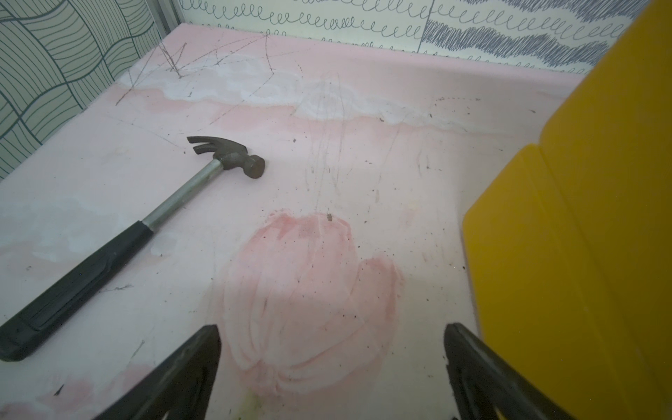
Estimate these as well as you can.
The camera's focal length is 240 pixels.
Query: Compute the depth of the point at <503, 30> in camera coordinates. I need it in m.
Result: 0.322 meters
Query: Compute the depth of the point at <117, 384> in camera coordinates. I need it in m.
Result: 0.118 meters
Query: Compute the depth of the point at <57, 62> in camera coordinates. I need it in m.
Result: 0.222 meters
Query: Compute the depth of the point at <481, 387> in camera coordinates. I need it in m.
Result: 0.075 meters
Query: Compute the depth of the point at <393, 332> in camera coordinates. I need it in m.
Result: 0.135 meters
